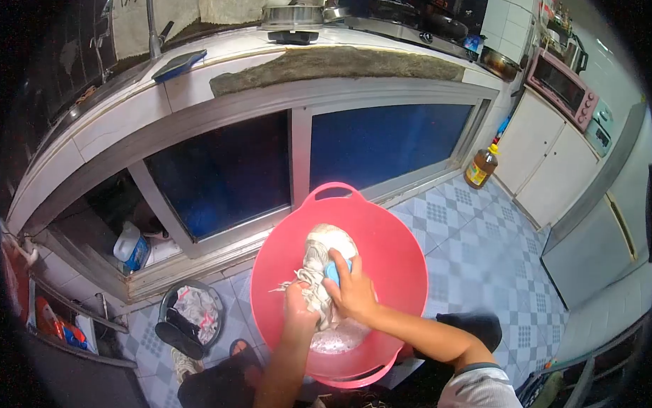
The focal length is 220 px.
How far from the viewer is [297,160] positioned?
0.578m

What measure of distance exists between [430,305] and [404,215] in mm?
462

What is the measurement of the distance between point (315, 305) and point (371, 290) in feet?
0.366

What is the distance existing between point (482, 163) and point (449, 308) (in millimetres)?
965

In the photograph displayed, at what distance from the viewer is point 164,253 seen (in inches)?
29.33

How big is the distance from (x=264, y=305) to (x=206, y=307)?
379 millimetres

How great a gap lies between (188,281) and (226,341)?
0.264 m

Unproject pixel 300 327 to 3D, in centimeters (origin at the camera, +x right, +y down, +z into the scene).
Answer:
(-4.7, 22.3, 34.9)

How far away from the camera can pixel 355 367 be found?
0.584 metres

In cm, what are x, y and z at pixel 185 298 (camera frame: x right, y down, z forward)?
(-51.6, 33.8, 61.7)

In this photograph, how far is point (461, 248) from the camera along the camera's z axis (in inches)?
37.53

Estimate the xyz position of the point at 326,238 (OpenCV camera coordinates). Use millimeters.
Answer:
(0, 67, 419)

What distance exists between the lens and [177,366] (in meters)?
0.430

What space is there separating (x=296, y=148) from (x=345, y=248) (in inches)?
11.38

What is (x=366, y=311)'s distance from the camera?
0.350 metres

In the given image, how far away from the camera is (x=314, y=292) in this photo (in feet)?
1.297

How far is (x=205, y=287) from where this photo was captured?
67.6cm

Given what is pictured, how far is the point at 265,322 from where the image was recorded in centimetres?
39.3
